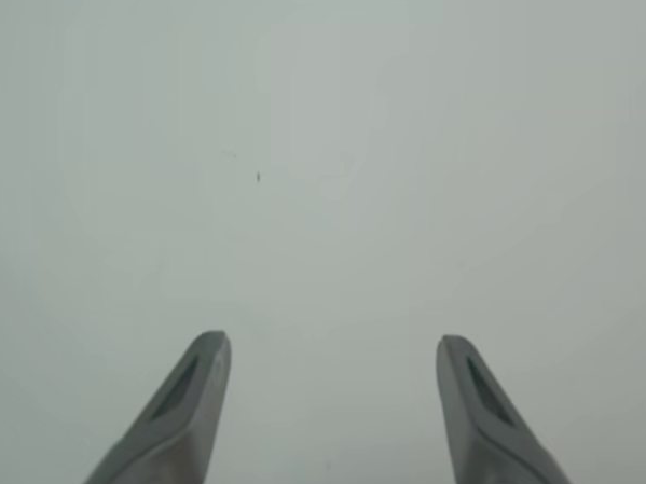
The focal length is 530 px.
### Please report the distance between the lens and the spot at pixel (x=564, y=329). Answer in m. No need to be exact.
0.61 m

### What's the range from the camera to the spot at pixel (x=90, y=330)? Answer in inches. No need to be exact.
23 in

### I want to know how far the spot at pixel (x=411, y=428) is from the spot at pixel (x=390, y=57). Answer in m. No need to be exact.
0.42 m

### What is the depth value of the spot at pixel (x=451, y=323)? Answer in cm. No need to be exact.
60 cm

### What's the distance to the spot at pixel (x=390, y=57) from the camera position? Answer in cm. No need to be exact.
53 cm

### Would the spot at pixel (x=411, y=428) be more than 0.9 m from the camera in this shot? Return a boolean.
False

